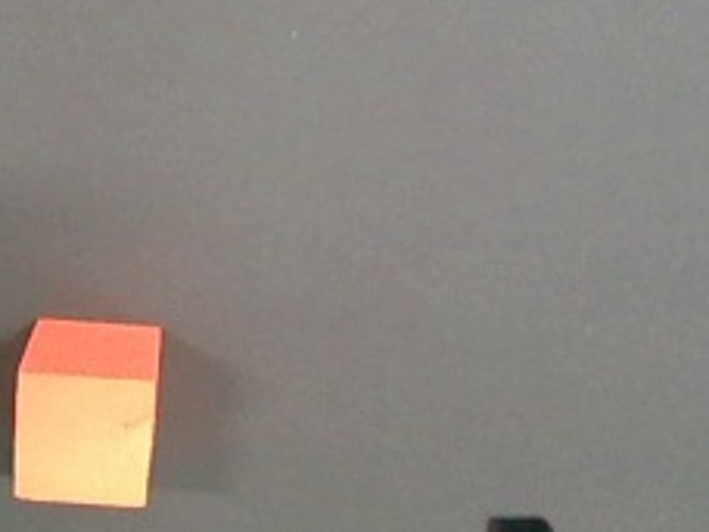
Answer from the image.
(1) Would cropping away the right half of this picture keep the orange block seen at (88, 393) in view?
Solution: yes
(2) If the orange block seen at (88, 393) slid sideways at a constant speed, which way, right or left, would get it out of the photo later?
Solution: right
